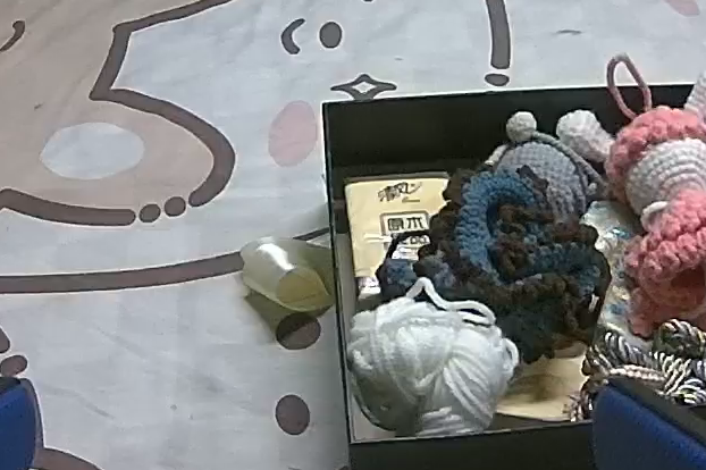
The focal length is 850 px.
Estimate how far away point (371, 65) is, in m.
0.509
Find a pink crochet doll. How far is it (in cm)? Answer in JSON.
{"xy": [677, 208], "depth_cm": 33.3}
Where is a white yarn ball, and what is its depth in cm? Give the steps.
Pixel: (429, 370)
Edges: (348, 329), (502, 397)
Apparent span = √((502 − 348)² + (397 − 329)²) = 168 px
Physical span ≈ 6.0 cm
Depth = focal length × physical span / apparent span = 850 × 6.0 / 168 = 30.4 cm
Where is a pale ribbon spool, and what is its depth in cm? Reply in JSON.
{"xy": [287, 271], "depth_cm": 38.4}
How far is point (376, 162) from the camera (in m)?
0.424
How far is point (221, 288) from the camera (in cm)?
41.2
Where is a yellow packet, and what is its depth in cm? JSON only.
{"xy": [386, 229], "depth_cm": 39.2}
